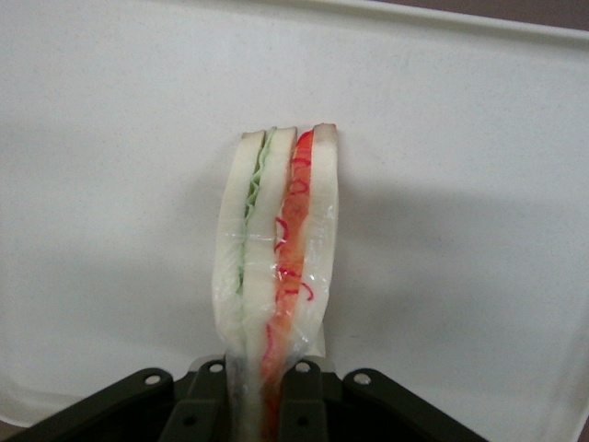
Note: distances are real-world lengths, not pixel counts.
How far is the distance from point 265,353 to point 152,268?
0.395ft

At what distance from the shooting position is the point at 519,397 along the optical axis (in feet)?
0.73

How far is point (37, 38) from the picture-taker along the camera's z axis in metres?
0.18

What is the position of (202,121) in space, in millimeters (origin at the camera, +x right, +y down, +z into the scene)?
(-49, -54, 184)

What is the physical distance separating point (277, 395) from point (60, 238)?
0.17m

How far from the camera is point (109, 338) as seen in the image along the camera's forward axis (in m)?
0.22

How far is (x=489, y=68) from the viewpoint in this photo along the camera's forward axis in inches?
6.79

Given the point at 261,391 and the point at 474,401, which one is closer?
the point at 261,391

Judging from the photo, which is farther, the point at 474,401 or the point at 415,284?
the point at 474,401

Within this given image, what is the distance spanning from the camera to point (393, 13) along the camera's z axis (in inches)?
6.58

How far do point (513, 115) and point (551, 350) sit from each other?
0.14 m

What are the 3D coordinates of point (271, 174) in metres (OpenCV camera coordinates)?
(-0.011, -0.022, 0.152)

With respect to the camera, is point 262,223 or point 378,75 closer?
point 262,223

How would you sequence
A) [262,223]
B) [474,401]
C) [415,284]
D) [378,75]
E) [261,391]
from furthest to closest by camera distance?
[474,401] > [415,284] > [378,75] > [262,223] > [261,391]

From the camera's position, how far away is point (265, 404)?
0.11 meters

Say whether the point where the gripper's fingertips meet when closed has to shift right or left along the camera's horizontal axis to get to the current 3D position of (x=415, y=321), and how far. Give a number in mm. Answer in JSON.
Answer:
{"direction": "right", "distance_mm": 82}

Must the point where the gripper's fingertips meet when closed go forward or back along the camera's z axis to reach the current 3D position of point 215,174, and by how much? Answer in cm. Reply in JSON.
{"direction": "forward", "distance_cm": 2.8}

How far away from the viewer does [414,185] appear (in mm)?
189

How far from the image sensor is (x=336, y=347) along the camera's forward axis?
0.711 feet

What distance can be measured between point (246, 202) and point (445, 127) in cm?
11.1

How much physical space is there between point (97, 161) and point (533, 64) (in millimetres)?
227

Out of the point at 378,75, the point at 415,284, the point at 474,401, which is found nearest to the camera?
the point at 378,75

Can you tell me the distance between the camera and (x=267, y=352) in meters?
0.12

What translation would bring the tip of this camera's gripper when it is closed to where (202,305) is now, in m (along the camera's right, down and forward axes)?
(-0.045, -0.005, 0.050)

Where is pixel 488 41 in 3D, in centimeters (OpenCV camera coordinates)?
(9.1, -8.8, 16.9)

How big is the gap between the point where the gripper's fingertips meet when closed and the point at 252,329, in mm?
49

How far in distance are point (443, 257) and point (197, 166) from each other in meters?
0.14
